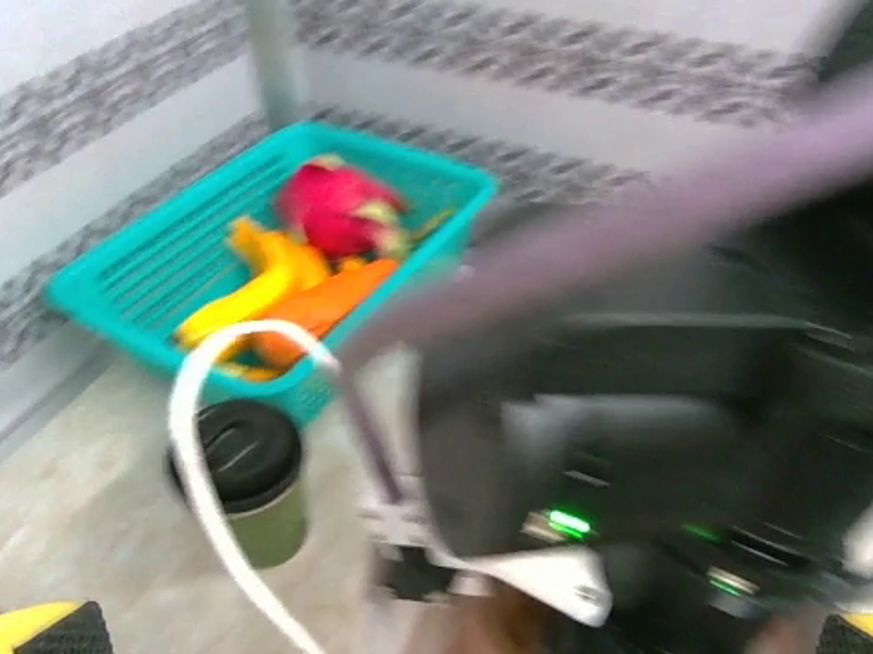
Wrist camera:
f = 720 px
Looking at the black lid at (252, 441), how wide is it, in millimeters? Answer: 58
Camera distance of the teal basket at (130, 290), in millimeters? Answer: 666
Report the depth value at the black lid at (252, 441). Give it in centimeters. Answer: 45.5
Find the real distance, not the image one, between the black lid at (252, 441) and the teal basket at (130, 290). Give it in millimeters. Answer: 300
